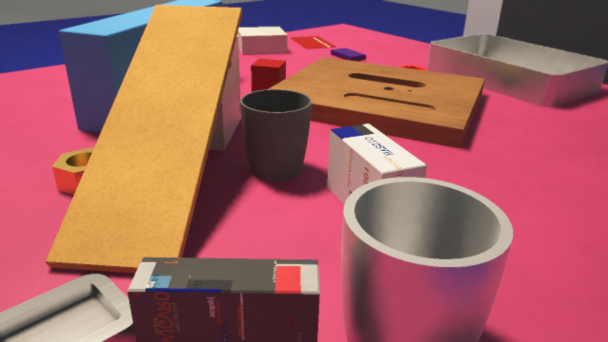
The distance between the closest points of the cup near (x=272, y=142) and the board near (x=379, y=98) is 9.0 cm.
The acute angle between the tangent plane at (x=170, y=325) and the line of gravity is 0 deg.
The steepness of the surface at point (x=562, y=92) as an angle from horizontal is 90 deg.
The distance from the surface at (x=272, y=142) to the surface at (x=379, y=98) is 19.7 cm.
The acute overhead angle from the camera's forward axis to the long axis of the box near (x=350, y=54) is 35 deg.
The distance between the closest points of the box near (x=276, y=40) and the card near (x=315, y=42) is 3.3 cm.
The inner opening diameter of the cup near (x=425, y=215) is 6.3 cm.
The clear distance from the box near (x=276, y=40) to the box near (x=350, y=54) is 6.8 cm.
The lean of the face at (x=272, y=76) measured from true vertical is 0 deg.
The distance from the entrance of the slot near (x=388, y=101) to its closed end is 0.3 cm.
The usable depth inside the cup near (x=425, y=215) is 7.0 cm.
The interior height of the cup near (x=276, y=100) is 5.7 cm.
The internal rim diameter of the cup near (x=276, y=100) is 5.3 cm.
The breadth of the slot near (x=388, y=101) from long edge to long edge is 2.2 cm.
